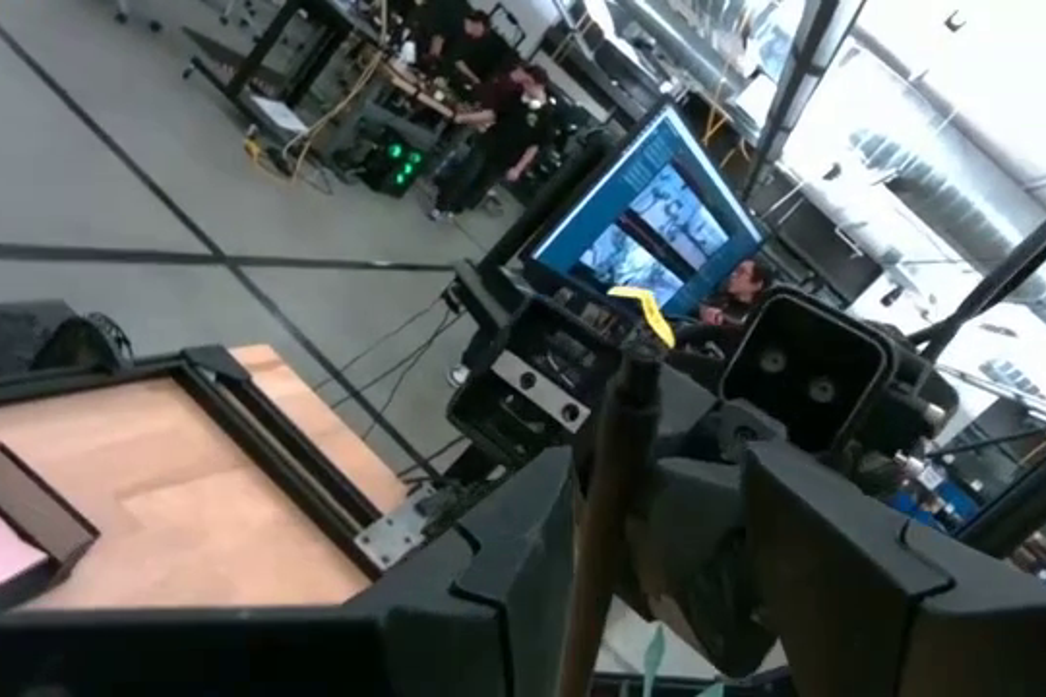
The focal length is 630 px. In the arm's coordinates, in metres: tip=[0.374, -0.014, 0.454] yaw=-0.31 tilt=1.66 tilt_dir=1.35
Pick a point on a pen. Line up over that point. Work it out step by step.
Pen: pixel (611, 483)
Going straight down, the gripper lands at: (638, 478)
Gap right in the image ≈ -0.003 m
Gap up in the image ≈ 0.002 m
Image right, in the arm's axes = (cos(yaw), sin(yaw)) = (cos(-0.31), sin(-0.31)) = (0.952, -0.305)
Image up, in the arm's axes = (-sin(yaw), cos(yaw)) = (0.305, 0.952)
Move = gap right × image right + gap up × image up = -0.003 × (0.952, -0.305) + 0.002 × (0.305, 0.952) = (-0.002, 0.003) m
Goal = tip + move = (0.374, -0.014) + (-0.002, 0.003) = (0.372, -0.011) m
Length of the move = √((-0.002)² + 0.003²) = 0.004 m
Lined up to begin with (within 0.02 m)? 0.004 < 0.02, so yes
